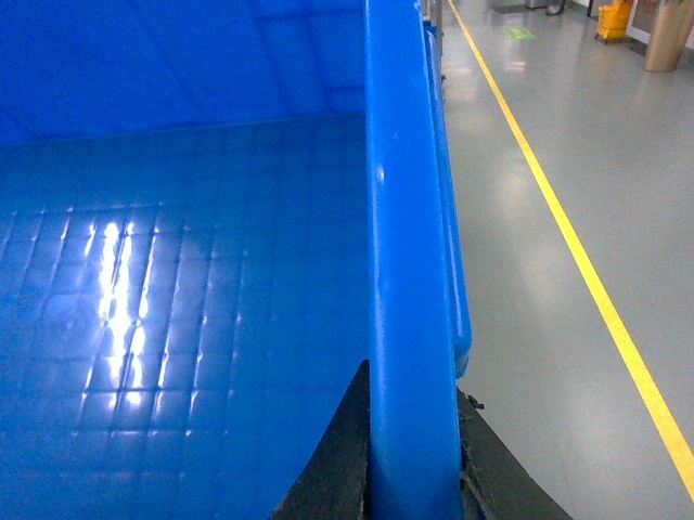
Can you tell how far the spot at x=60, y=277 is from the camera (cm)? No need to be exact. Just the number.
29
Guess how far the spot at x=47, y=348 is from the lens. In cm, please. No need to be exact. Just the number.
27
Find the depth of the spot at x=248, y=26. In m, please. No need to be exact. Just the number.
0.24
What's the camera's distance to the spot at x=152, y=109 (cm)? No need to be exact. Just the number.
31
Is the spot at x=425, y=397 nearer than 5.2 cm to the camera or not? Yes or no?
no
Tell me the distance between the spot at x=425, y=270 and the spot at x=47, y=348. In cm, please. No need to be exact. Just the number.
28
